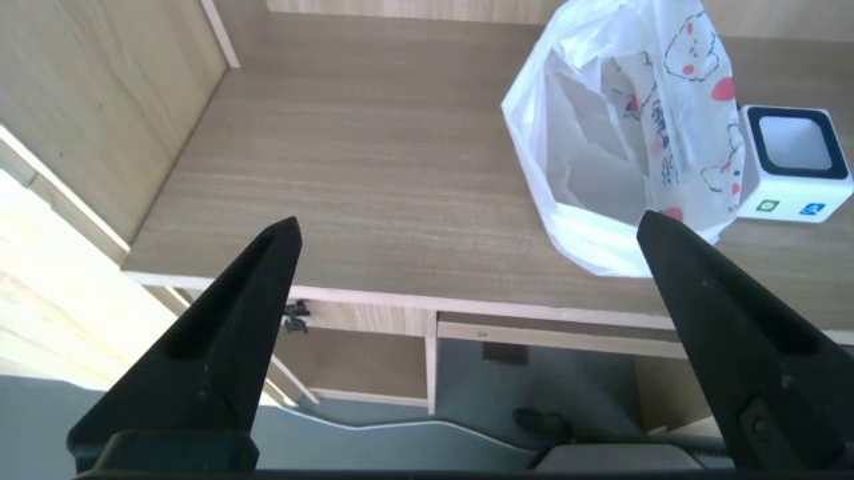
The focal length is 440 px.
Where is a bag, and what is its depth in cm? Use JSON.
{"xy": [618, 106], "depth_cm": 54.4}
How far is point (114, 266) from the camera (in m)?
0.428
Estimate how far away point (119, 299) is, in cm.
50.4
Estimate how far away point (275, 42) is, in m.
0.623
